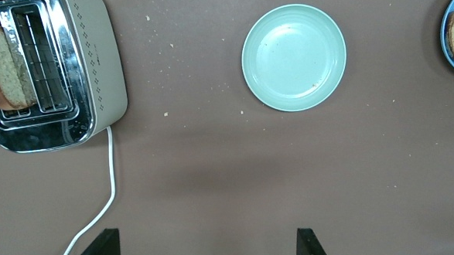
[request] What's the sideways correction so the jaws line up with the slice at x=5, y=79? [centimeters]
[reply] Roughly 26.2 centimeters left for the slice at x=5, y=79.
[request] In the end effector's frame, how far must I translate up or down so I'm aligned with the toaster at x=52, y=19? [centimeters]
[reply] Shift 17.3 centimeters up.
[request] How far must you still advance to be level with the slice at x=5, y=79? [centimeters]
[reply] Roughly 20.6 centimeters.
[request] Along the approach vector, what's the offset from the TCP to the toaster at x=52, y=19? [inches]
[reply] Still 9.2 inches.
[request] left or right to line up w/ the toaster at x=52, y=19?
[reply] Left, as far as I can tell.
